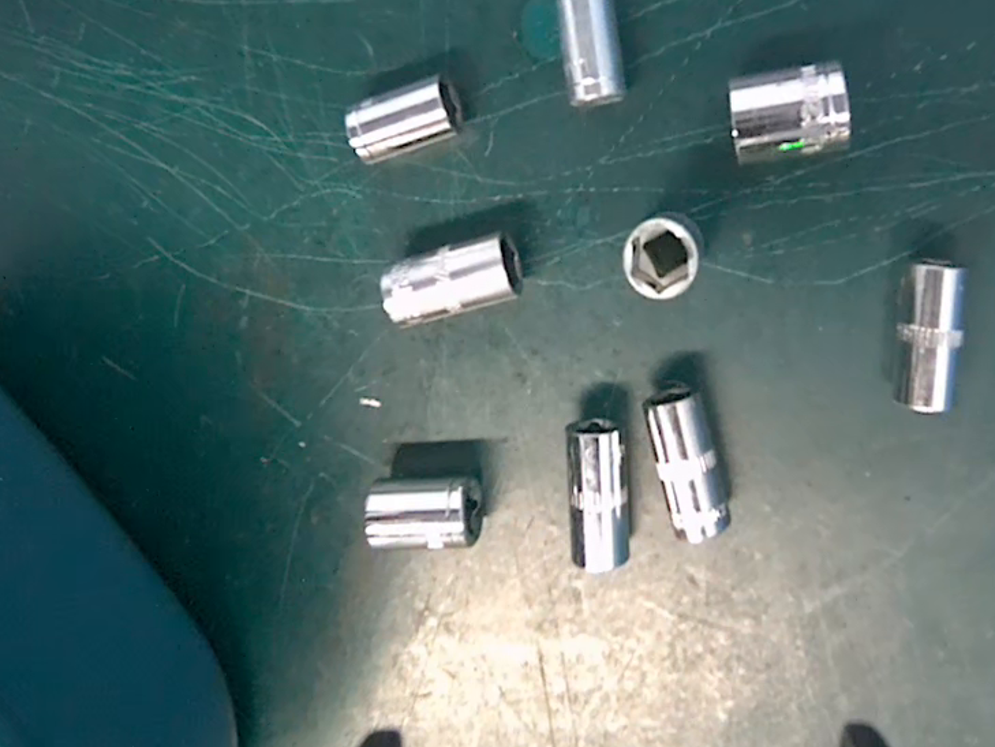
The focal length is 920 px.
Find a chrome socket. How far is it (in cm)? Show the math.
Location: (451, 279)
Edge pixels: (382, 297), (518, 263)
Apparent span = √((518 - 382)² + (297 - 263)²) = 140 px
True span ≈ 2.8 cm
Depth = focal length · true span / apparent span = 920 · 2.8 / 140 = 18.4 cm
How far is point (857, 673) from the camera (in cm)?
18.7
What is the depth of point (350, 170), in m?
0.19
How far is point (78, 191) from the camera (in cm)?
20.2
